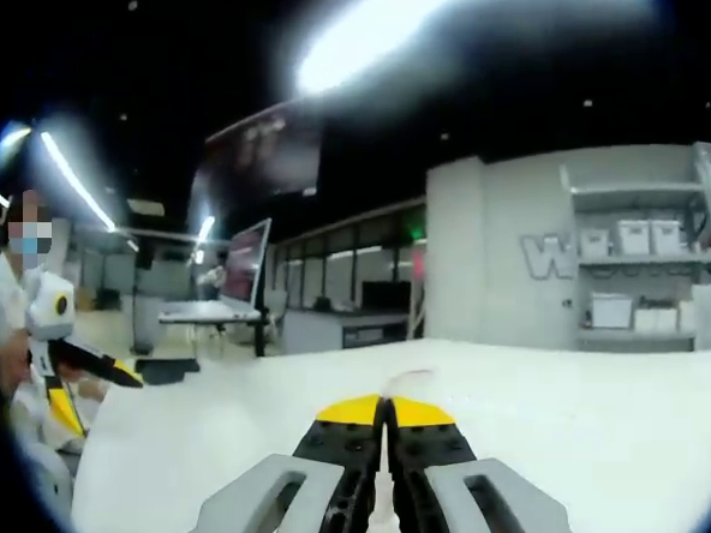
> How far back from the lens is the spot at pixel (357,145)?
3.02 m.
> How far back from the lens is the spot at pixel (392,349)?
0.89 m.
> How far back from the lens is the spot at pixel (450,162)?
2.81 m.
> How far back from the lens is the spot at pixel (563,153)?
1.93 m.
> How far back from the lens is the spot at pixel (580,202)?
1.50 m.
